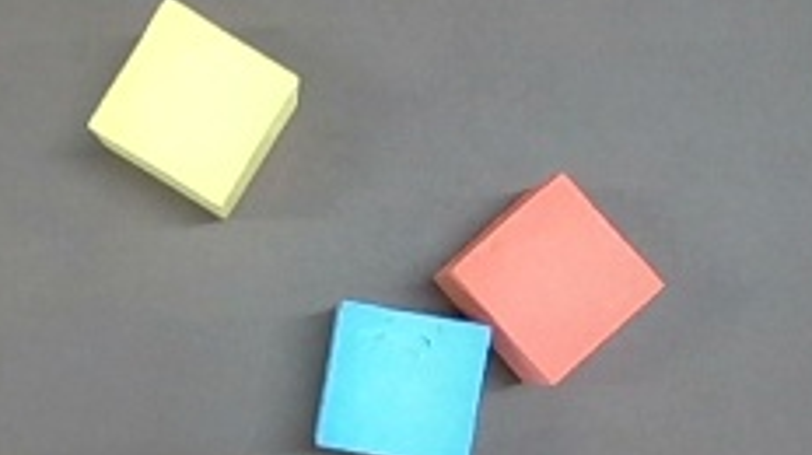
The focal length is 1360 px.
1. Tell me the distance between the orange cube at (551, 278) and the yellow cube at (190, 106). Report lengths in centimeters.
15.7 centimeters.
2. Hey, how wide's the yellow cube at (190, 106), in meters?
0.066 meters.
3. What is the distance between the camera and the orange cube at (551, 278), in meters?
0.532 meters.
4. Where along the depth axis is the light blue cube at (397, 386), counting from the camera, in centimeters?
53.8 centimeters.
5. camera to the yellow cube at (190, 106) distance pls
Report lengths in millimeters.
531 millimeters.
